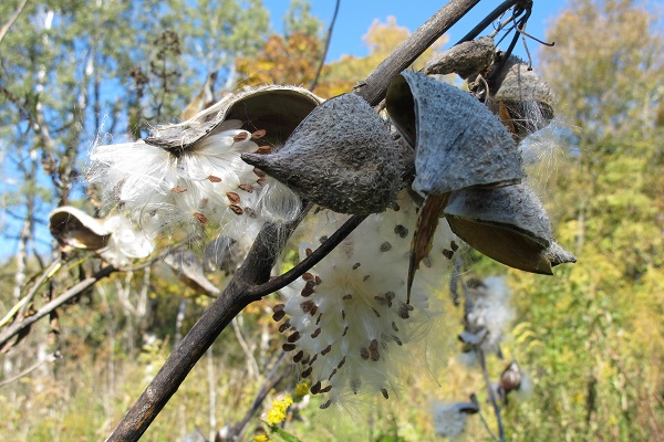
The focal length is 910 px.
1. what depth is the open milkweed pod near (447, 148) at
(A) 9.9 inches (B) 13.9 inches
B
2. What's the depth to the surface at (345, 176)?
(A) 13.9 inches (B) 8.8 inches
A
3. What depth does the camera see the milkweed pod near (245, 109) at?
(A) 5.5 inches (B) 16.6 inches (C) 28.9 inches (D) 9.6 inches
B
